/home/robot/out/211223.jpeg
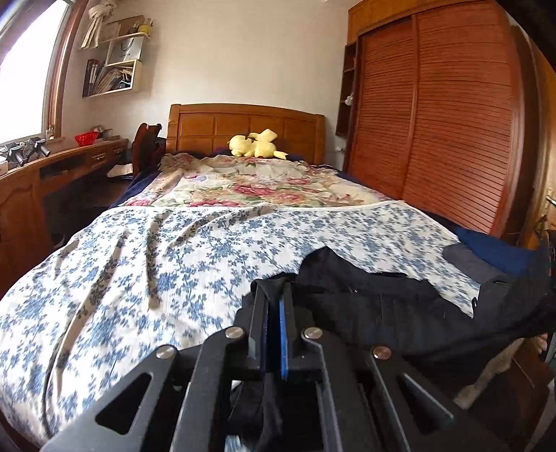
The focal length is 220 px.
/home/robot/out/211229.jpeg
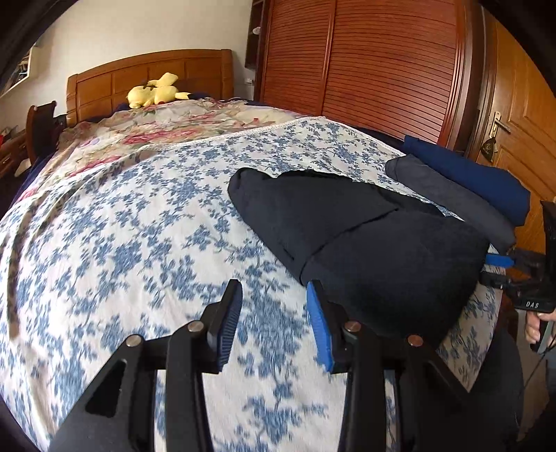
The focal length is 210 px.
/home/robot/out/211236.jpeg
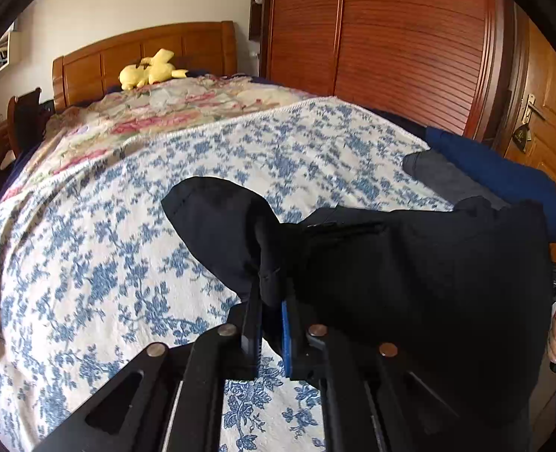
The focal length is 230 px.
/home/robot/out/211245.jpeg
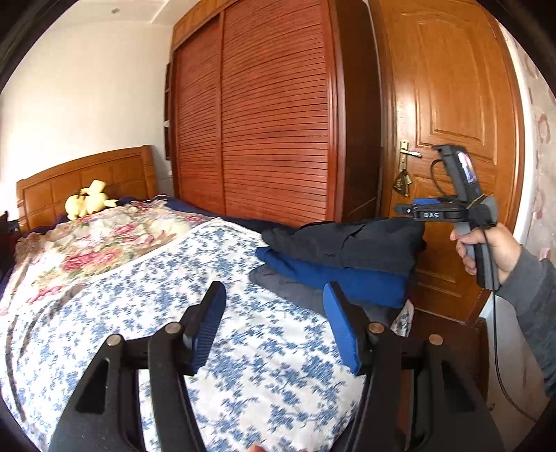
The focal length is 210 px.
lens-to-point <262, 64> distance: 747 mm.
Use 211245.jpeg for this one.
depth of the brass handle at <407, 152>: 921 mm.
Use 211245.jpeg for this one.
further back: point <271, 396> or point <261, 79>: Point <261, 79>.
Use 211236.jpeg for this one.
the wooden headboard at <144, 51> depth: 1054 mm.
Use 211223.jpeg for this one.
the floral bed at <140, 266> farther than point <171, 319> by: 112 mm.
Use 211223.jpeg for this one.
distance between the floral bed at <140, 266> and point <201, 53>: 2011 mm.
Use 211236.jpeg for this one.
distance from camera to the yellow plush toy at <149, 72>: 1059 mm.
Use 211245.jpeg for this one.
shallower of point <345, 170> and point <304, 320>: Point <304, 320>.
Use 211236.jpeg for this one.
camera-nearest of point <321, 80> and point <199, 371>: Point <199, 371>.
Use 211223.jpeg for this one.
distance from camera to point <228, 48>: 1527 mm.
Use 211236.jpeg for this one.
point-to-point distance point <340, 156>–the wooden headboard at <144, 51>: 1619 mm.
